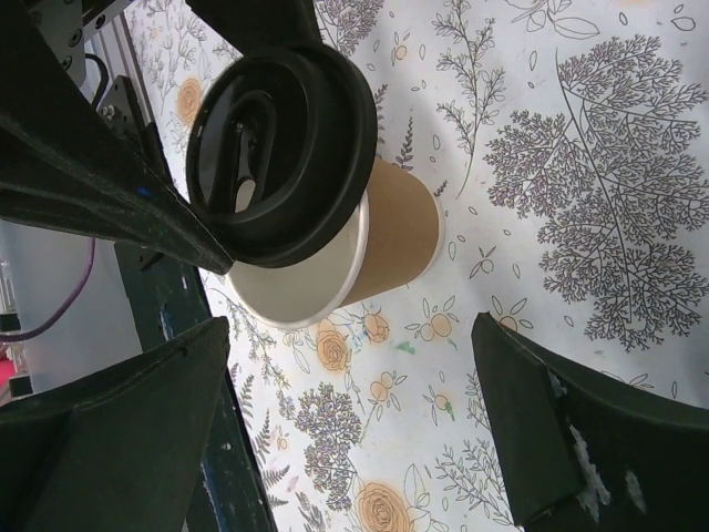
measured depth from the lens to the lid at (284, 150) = 151 mm.
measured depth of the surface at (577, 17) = 192 mm.
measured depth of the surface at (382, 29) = 255 mm.
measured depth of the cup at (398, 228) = 184 mm.
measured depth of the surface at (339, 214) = 149 mm.
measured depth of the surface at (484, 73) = 219 mm.
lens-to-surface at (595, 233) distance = 191 mm.
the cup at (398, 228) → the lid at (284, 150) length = 59 mm.
